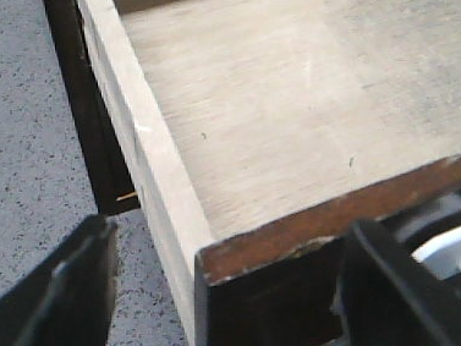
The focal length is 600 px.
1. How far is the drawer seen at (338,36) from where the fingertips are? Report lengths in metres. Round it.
0.20 m.
